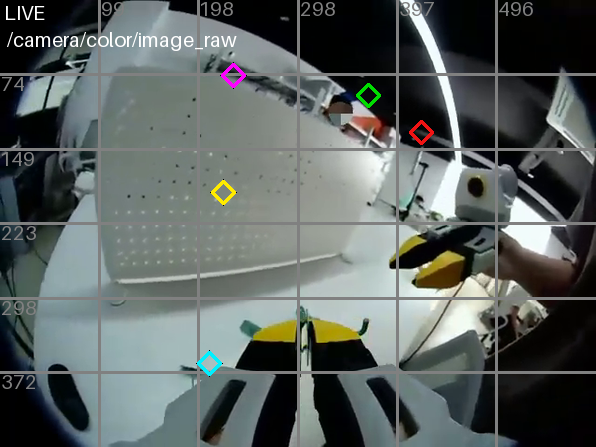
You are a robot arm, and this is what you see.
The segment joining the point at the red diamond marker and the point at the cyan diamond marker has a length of 547 centimeters.
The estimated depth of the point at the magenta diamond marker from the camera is 192 centimeters.
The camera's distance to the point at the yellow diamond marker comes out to 32 centimeters.
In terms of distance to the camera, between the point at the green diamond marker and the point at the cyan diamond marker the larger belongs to the point at the green diamond marker.
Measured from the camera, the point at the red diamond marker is 388 centimeters away.
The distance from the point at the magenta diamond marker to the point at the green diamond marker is 259 centimeters.
